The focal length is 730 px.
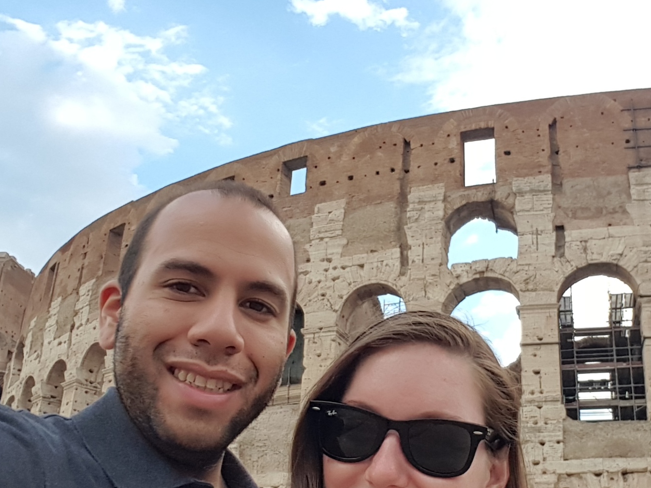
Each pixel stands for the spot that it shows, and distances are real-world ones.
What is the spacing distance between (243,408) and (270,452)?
46.1 feet

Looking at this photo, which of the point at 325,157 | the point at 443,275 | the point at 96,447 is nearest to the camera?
the point at 96,447

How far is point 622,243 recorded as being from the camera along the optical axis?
45.3 feet

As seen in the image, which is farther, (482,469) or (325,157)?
(325,157)

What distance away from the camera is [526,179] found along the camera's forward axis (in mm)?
14990

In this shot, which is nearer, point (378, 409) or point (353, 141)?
point (378, 409)

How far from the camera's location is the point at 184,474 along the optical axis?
5.15 feet

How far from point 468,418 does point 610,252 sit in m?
13.2

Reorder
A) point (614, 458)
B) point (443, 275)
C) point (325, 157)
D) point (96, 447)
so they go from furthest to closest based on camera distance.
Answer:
point (325, 157) → point (443, 275) → point (614, 458) → point (96, 447)

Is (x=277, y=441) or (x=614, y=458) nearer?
(x=614, y=458)

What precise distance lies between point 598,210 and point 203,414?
1401 cm

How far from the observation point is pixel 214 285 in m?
1.69

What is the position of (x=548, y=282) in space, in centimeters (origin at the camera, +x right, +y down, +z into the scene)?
(440, 75, 1389)

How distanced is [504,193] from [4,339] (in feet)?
69.6

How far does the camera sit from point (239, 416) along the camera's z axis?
169 centimetres

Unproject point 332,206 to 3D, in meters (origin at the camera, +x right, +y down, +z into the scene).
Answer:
(0.20, -0.84, 16.85)

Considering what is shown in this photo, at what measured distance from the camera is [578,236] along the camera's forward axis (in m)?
14.2

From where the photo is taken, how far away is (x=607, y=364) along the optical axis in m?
14.6

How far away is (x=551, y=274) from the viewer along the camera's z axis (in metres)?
13.9

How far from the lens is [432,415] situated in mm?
1649

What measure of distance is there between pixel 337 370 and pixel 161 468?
1.68 feet

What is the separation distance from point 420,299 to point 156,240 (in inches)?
517

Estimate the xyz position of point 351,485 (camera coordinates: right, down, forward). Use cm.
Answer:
(6, 55, 163)
